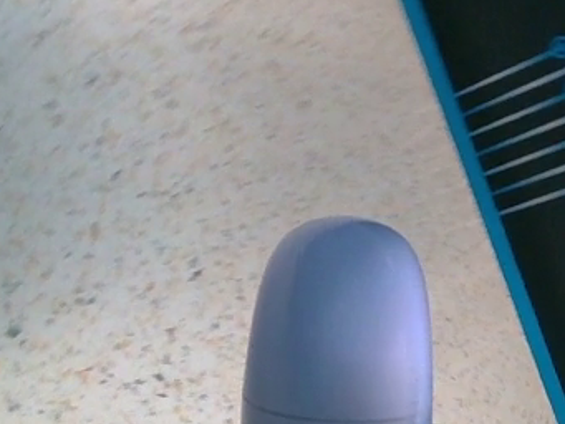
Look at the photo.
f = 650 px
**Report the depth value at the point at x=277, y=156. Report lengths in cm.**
30.6 cm.

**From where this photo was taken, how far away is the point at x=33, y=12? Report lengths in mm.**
224 mm.

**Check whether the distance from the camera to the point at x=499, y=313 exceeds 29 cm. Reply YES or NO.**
YES.

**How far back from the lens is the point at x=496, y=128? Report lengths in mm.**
546 mm.

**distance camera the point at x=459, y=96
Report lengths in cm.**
56.0 cm.

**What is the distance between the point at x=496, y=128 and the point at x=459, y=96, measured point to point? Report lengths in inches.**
1.7 in.

